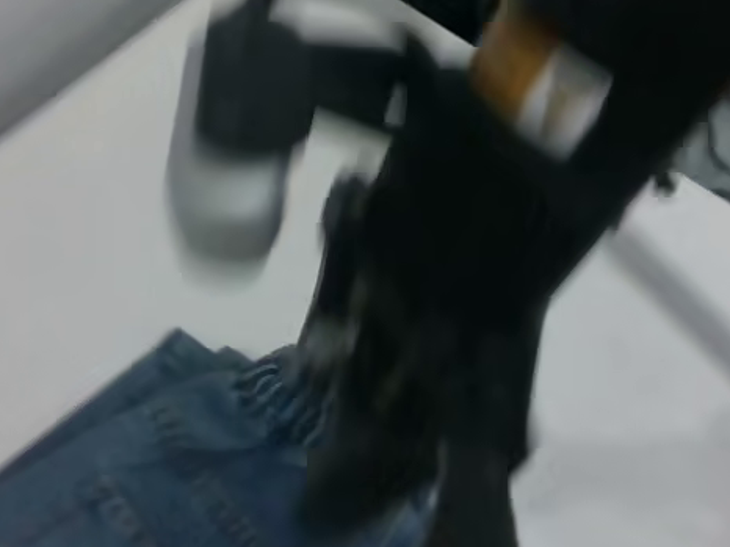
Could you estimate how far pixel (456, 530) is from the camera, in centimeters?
10.1
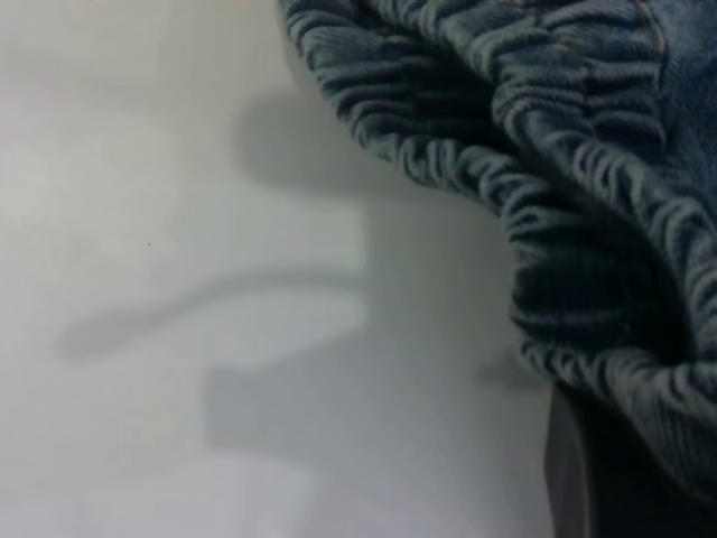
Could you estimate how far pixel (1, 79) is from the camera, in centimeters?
26.2
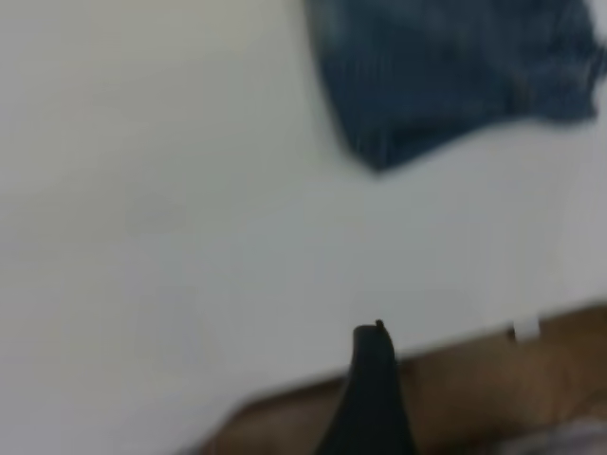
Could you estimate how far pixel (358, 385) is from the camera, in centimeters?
10.0
